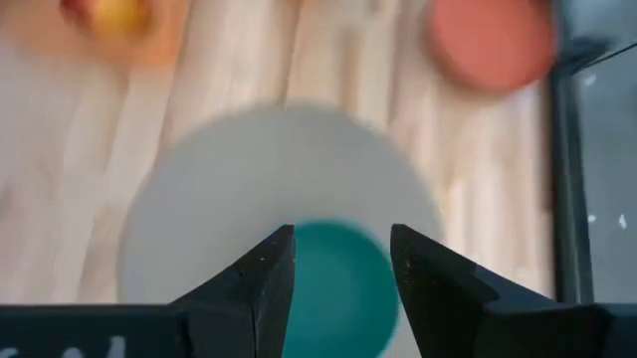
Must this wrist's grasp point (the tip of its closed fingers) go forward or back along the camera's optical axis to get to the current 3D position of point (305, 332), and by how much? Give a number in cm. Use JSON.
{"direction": "forward", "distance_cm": 21.6}

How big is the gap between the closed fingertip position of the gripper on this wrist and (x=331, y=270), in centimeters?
26.6

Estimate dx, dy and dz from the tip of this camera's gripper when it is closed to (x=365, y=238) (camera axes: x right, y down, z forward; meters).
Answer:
(0.044, 0.043, 0.247)

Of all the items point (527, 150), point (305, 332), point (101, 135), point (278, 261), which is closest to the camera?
point (278, 261)

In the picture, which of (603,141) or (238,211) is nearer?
(238,211)

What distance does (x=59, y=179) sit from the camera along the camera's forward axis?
1.130 ft

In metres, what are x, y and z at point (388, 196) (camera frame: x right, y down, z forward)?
(0.093, 0.018, 0.412)

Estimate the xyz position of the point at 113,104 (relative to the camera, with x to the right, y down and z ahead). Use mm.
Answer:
(-232, -89, 370)

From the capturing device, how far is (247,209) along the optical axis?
1.223ft

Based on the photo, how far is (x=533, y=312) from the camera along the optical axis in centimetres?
4.7

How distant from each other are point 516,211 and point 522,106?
6.34 inches

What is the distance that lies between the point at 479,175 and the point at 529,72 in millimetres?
179

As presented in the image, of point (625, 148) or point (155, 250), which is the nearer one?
point (155, 250)

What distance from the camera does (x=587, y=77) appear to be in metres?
0.505

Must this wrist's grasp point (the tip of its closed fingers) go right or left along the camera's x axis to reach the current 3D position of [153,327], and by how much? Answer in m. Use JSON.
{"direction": "left", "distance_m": 0.028}

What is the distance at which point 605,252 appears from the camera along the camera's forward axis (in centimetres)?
45.1

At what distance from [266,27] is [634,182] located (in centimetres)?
58.4

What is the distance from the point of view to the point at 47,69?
0.363 metres

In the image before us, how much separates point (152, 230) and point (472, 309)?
35.7 centimetres

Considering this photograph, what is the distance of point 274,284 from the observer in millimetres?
75

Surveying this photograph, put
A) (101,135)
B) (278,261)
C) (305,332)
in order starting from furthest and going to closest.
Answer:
(101,135), (305,332), (278,261)

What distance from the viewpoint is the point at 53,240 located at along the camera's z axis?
0.332 metres

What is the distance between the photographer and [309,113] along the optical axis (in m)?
0.413

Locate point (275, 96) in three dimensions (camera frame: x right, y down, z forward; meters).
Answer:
(-0.051, -0.108, 0.411)

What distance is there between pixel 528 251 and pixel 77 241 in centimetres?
55.0

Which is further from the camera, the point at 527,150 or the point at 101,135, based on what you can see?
the point at 527,150

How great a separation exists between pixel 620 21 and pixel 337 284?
610 mm
